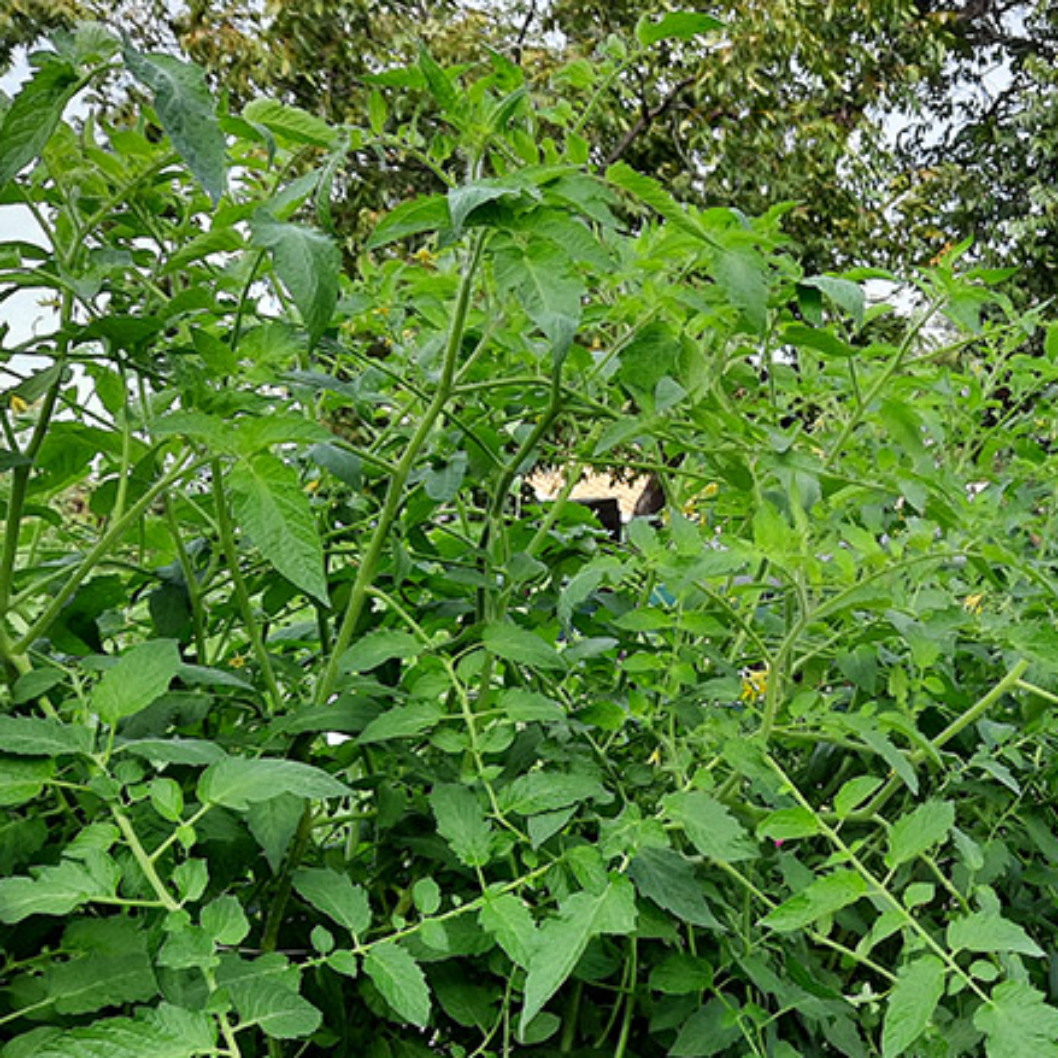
Is it the case that the spot at pixel <463, 435> is closer to the camera than the green stem at <403, 475>?
no

Estimate the distance from the camera to the spot at pixel <121, 955>. In centimetres, please. Reply in plain English.
The spot at pixel <121, 955> sits 91.3 centimetres from the camera.

Give me the depth of the spot at pixel <97, 165>. In centimetres, please. Reply in plain English.
The estimated depth of the spot at pixel <97, 165> from the camera is 104.0 centimetres.

If you measured straight from the spot at pixel <97, 165> to the green stem at <403, 475> with a ruler, what would you get? In centimetres, please. Reply in plain English.
From the spot at pixel <97, 165> to the green stem at <403, 475> it is 26.7 centimetres.

what is distance between the spot at pixel <121, 955> and the spot at pixel <463, 435>
In centimetres, please. Reply in plain English.
The spot at pixel <121, 955> and the spot at pixel <463, 435> sit about 46.4 centimetres from each other.

